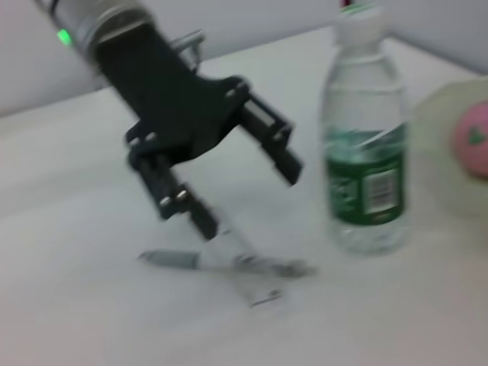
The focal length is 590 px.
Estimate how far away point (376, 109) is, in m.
0.389
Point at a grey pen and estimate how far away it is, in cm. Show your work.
Pixel: (177, 259)
Endpoints: (141, 256), (317, 271)
Span in the image = sqrt((317 - 141)**2 + (271 - 256)**2) = 177 px
Physical span ~ 14.7 cm
Depth = focal length * physical span / span in the image = 590 * 14.7 / 177 = 49.0 cm
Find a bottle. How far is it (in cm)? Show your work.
Pixel: (364, 114)
Endpoints: (322, 129), (406, 129)
Span in the image = 406 - 322 = 84 px
Physical span ~ 5.7 cm
Depth = focal length * physical span / span in the image = 590 * 5.7 / 84 = 40.0 cm
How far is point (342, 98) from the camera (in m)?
0.393
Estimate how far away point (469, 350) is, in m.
0.355
